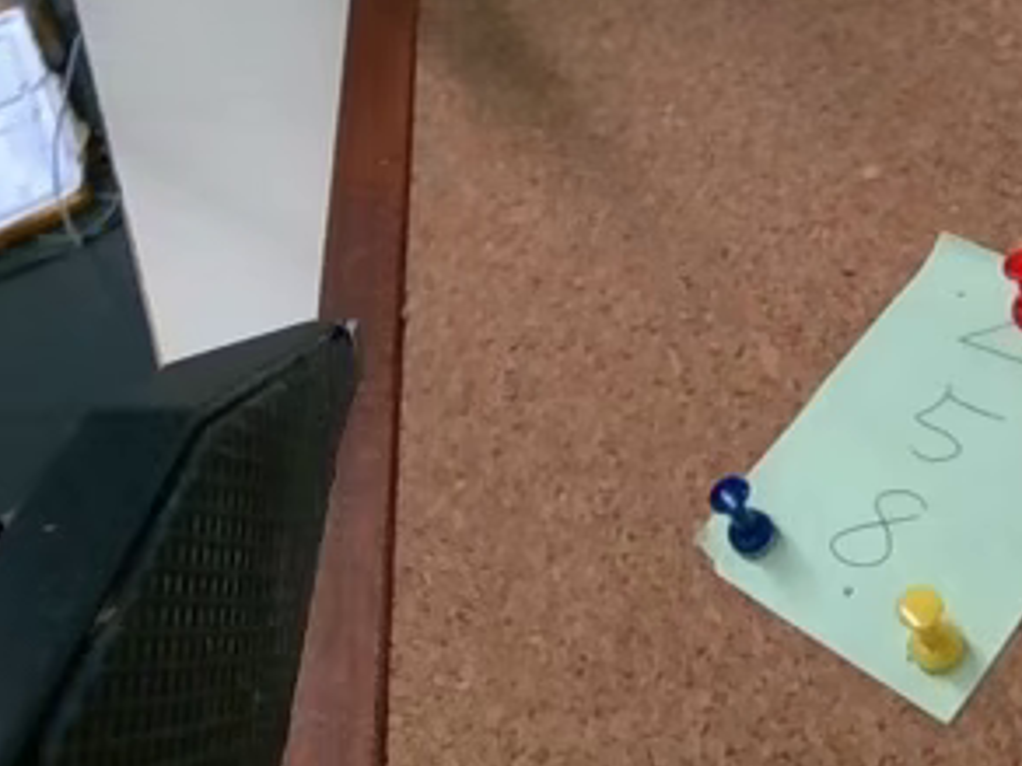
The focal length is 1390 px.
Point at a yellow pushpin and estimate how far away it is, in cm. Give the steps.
Position in the image: (932, 645)
Endpoints: (907, 589), (948, 671)
Size in pixels = sqrt((948 - 907)**2 + (671 - 589)**2) = 92 px
Actual size ~ 1.3 cm
Depth = focal length * actual size / size in pixels = 1390 * 1.3 / 92 = 19.6 cm
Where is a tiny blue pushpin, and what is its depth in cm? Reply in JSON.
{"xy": [754, 529], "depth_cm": 21.7}
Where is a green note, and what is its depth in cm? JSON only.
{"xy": [946, 463], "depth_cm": 22.0}
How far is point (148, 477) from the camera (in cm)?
7.2
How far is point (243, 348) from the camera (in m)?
0.095
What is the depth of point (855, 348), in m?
0.239
